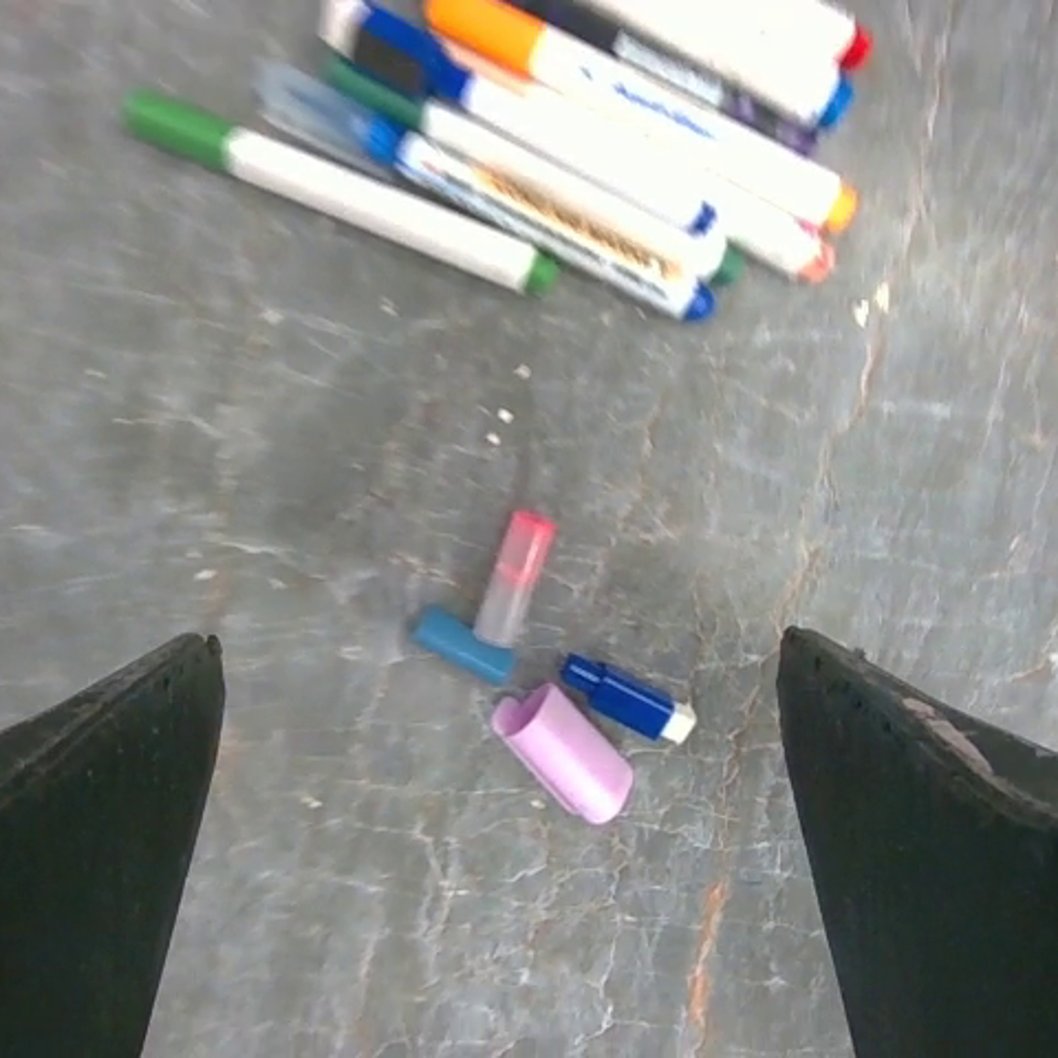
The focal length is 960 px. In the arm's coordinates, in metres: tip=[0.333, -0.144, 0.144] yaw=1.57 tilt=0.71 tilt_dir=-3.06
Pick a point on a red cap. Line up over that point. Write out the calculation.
Red cap: at (854, 56)
Going straight down, the gripper lands at: (531, 519)
Offset right in the image ≈ 0.085 m
Offset up in the image ≈ 0.122 m
Image right, in the arm's axes = (cos(yaw), sin(yaw)) = (cos(1.57), sin(1.57)) = (0.001, 1.000)
Image up, in the arm's axes = (-sin(yaw), cos(yaw)) = (-1.000, 0.001)
Move = offset right * image right + offset up * image up = 0.085 * (0.001, 1.000) + 0.122 * (-1.000, 0.001) = (-0.122, 0.085) m
New position = tip + move = (0.333, -0.144) + (-0.122, 0.085) = (0.211, -0.059) m
Length of the move = sqrt((-0.122)^2 + 0.085^2) = 0.149 m
Already lined up (within 0.02 m)? 0.149 >= 0.02, so no
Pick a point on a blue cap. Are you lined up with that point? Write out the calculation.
Blue cap: at (444, 638)
Going straight down, the gripper lands at: (531, 519)
Offset right in the image ≈ -0.026 m
Offset up in the image ≈ -0.036 m
Image right, in the arm's axes = (cos(yaw), sin(yaw)) = (cos(1.57), sin(1.57)) = (0.001, 1.000)
Image up, in the arm's axes = (-sin(yaw), cos(yaw)) = (-1.000, 0.001)
Move = offset right * image right + offset up * image up = -0.026 * (0.001, 1.000) + (-0.036) * (-1.000, 0.001) = (0.036, -0.026) m
New position = tip + move = (0.333, -0.144) + (0.036, -0.026) = (0.369, -0.170) m
Length of the move = sqrt(0.036^2 + (-0.026)^2) = 0.044 m
Lined up (within 0.02 m)? 0.044 >= 0.02, so no
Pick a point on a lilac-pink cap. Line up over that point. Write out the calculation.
Lilac-pink cap: at (554, 739)
Going straight down, the gripper lands at: (531, 519)
Offset right in the image ≈ 0.006 m
Offset up in the image ≈ -0.063 m
Image right, in the arm's axes = (cos(yaw), sin(yaw)) = (cos(1.57), sin(1.57)) = (0.001, 1.000)
Image up, in the arm's axes = (-sin(yaw), cos(yaw)) = (-1.000, 0.001)
Move = offset right * image right + offset up * image up = 0.006 * (0.001, 1.000) + (-0.063) * (-1.000, 0.001) = (0.063, 0.006) m
New position = tip + move = (0.333, -0.144) + (0.063, 0.006) = (0.396, -0.138) m
Length of the move = sqrt(0.063^2 + 0.006^2) = 0.063 m
Already lined up (within 0.02 m)? 0.063 >= 0.02, so no
